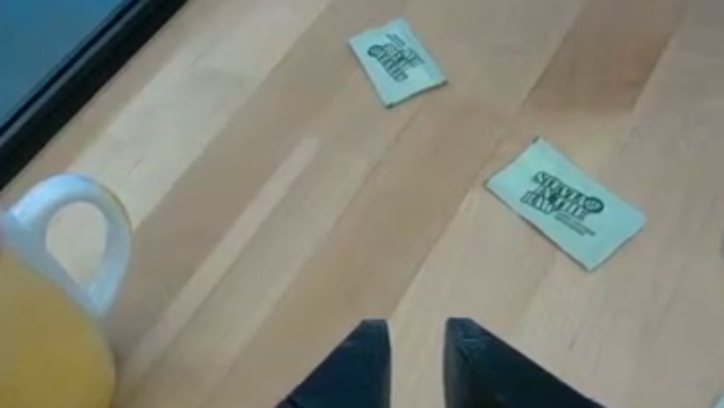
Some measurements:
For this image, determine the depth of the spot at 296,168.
~0.324 meters
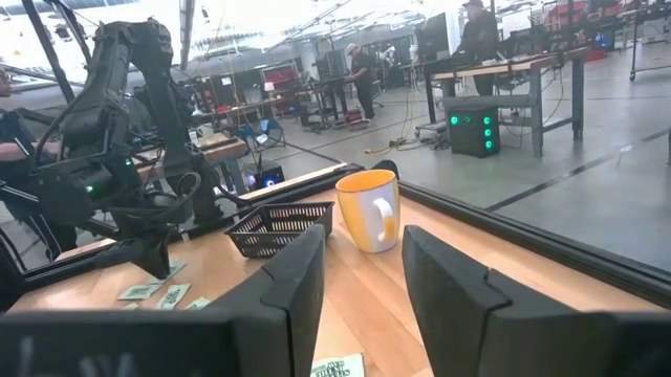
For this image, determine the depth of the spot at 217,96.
~4.531 meters
